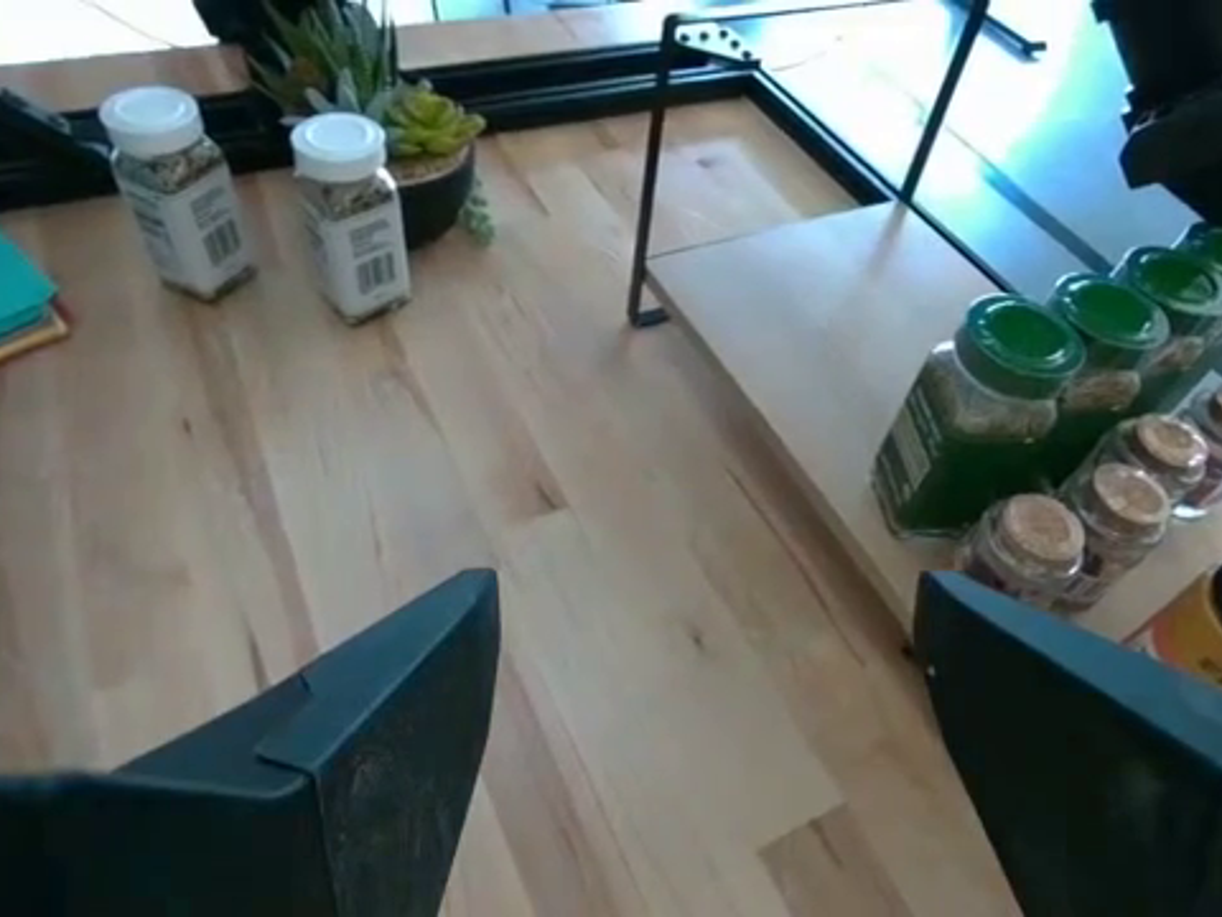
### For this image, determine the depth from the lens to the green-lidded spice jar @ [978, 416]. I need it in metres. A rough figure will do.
Around 0.31 metres.

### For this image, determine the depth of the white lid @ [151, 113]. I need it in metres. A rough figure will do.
Around 0.40 metres.

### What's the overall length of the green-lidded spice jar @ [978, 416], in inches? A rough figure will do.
I'd guess 4 inches.

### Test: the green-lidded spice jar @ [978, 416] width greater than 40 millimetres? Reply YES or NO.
YES

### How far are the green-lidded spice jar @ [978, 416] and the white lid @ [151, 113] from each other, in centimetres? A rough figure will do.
Around 41 centimetres, point to point.

